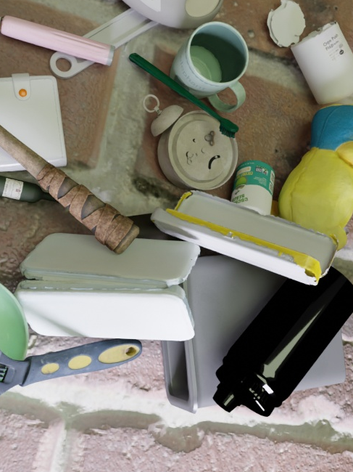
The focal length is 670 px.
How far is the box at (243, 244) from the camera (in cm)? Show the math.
Edges: (155, 209), (327, 271)
Physical span ≈ 21.7 cm
Span in pixels = √((327 - 155)² + (271 - 209)²) = 183 px
Distance = focal length × physical span / span in pixels = 670 × 21.7 / 183 = 79.4 cm
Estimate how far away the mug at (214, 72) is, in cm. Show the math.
Edges: (217, 21), (217, 110)
Physical span ≈ 11.8 cm
Span in pixels = 110 - 21 = 89 px
Distance = focal length × physical span / span in pixels = 670 × 11.8 / 89 = 88.8 cm
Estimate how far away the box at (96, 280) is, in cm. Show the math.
Edges: (15, 293), (189, 305)
Physical span ≈ 20.8 cm
Span in pixels = √((189 - 15)² + (305 - 293)²) = 174 px
Distance = focal length × physical span / span in pixels = 670 × 20.8 / 174 = 80.1 cm
